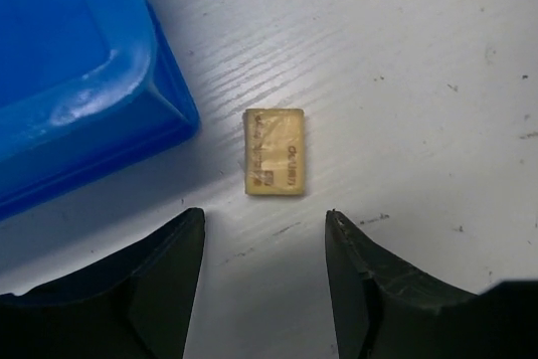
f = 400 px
1. Give me the fingertip distance to the beige eraser.
3.3 centimeters away.
